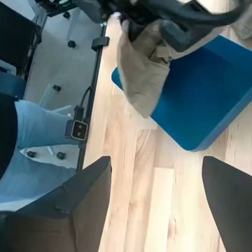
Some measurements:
Could you estimate how far the hat at pixel (142,77) is from the fingertips of the gripper?
Answer: The straight-line distance between the gripper tips and the hat at pixel (142,77) is 245 millimeters.
Tell me the sideways offset of the blue bin at pixel (216,83) relative to the end effector.
Answer: Taken left-right from the claw, the blue bin at pixel (216,83) is located 143 millimeters right.
How far must I push the gripper forward so the fingertips line up with the blue bin at pixel (216,83)?
Answer: The along-axis distance from the fingertips to the blue bin at pixel (216,83) works out to 345 millimeters.
